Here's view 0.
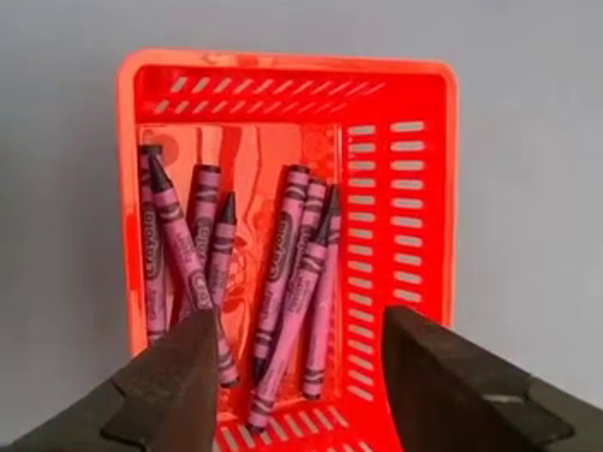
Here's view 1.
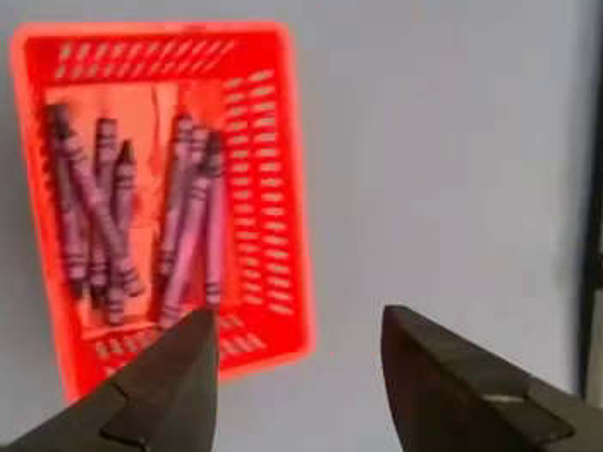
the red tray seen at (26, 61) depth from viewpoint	0.195 m
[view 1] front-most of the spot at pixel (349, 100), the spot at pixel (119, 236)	The spot at pixel (119, 236)
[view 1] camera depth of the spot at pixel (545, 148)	0.417 m
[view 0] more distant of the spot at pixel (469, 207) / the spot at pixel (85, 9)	The spot at pixel (469, 207)
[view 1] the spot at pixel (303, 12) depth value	0.311 m
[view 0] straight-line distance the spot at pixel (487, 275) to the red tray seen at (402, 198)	0.097 m
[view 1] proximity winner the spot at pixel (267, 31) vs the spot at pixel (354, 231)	The spot at pixel (267, 31)
